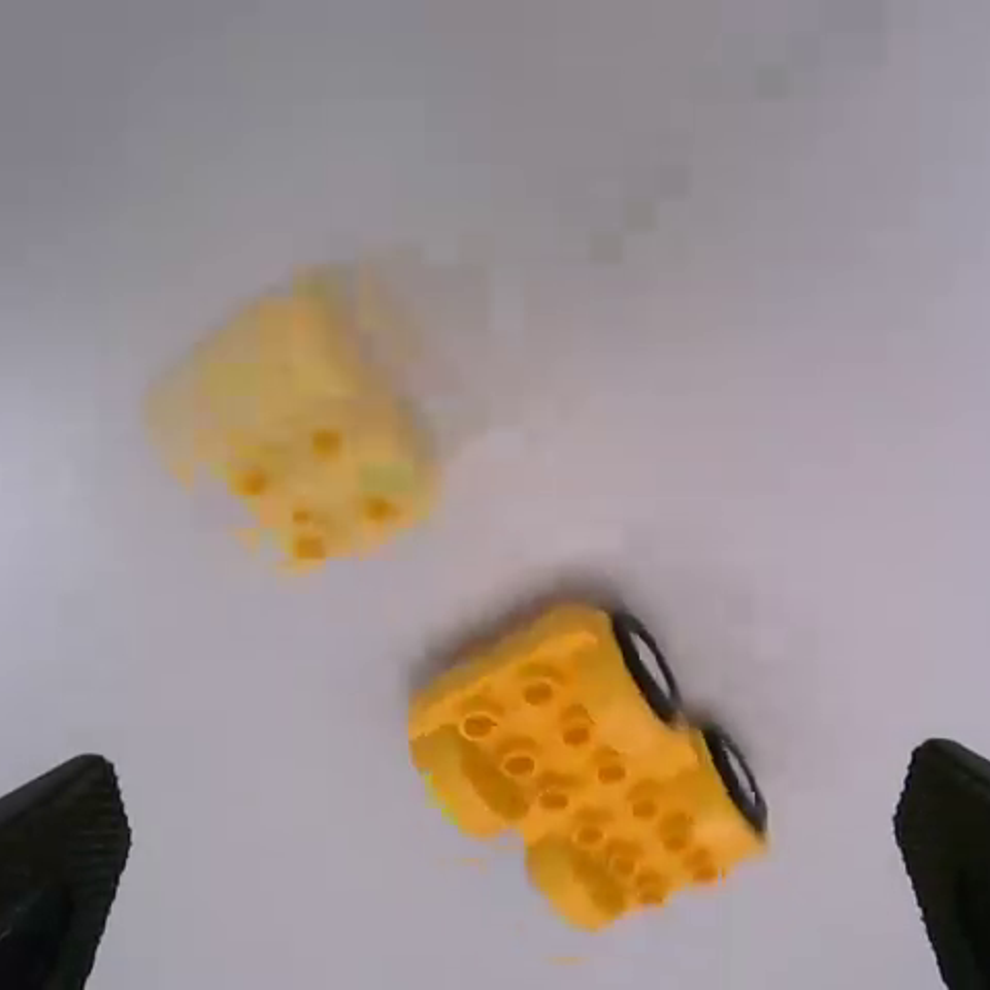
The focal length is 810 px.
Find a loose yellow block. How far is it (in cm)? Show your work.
Pixel: (306, 425)
Opposite edges: (240, 310), (340, 557)
Size in pixels = √((340 − 240)² + (557 − 310)²) = 266 px
Actual size ≈ 5.2 cm
Distance from the camera = focal length × actual size / size in pixels = 810 × 5.2 / 266 = 15.8 cm
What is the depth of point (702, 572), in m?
0.189
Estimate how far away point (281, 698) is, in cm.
20.5
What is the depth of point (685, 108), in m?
0.139
